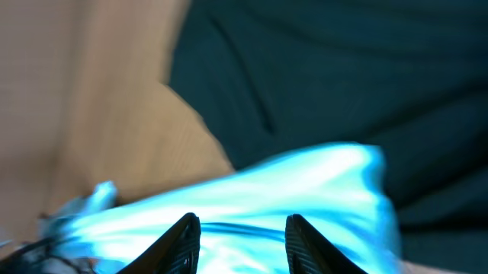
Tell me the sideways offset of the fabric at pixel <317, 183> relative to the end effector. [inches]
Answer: 3.4 in right
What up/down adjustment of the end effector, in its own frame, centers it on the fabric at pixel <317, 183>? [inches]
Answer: 3.9 in down
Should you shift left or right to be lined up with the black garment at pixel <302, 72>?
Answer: Right
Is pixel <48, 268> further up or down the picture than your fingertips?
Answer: Down
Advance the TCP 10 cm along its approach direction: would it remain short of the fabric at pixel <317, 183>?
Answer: Yes
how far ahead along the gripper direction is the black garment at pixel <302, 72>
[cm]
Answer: Around 20.8 cm
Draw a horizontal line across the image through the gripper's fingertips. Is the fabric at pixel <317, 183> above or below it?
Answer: Above
